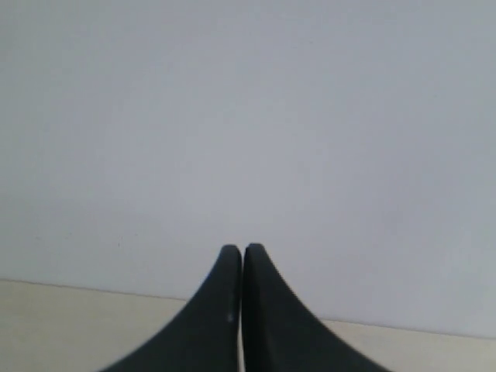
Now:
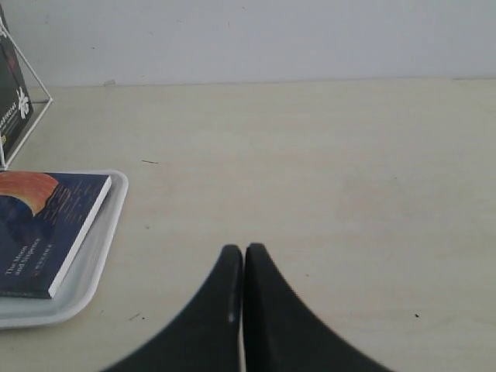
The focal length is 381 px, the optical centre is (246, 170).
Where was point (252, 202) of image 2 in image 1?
out of view
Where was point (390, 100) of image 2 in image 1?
hidden
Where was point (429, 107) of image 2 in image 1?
hidden
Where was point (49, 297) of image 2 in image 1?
out of view
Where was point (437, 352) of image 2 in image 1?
out of view
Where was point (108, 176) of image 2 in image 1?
out of view
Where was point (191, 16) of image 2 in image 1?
[87, 238]
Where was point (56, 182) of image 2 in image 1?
out of view
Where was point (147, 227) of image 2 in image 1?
out of view
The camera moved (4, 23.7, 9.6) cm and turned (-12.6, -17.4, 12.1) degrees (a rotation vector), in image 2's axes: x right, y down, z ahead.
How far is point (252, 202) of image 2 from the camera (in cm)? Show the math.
In image 1: out of view, so can't triangulate
Depth: about 40.7 cm
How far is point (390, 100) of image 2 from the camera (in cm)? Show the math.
In image 1: hidden, so can't triangulate
Depth: about 59.6 cm
